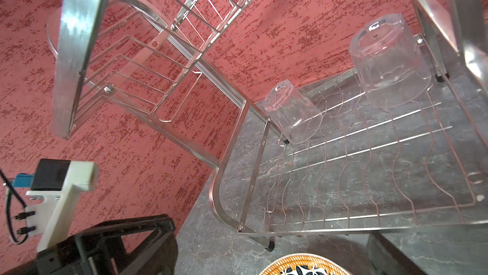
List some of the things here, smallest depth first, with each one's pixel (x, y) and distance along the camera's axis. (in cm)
clear glass cup: [392, 70], 25.0 cm
clear glass cup: [298, 118], 35.6 cm

